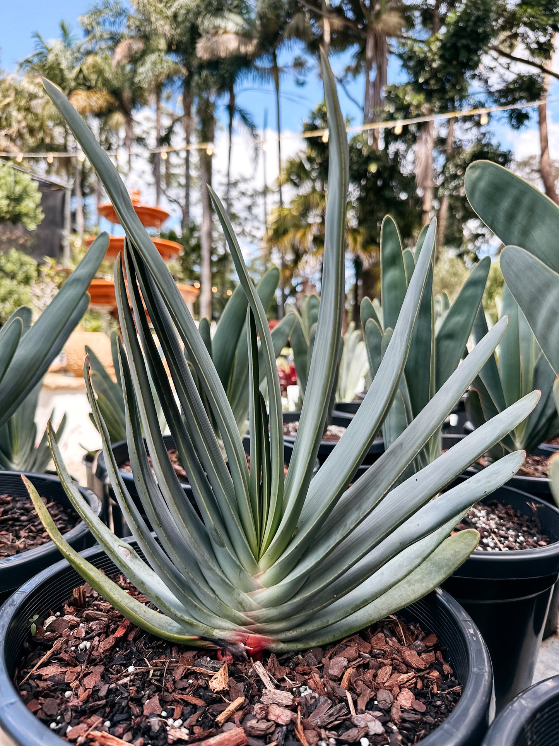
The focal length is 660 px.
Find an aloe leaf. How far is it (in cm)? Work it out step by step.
Position in the image: (324, 325)
Edge pixels: (264, 568), (324, 57)
Size in pixels = sqrt((324 - 264)**2 + (568 - 57)**2) = 515 px
Physical size ~ 38.3 cm
Depth = focal length * physical size / size in pixels = 660 * 38.3 / 515 = 49.1 cm
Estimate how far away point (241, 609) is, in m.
0.523
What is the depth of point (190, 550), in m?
0.530
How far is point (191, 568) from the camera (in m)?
0.520
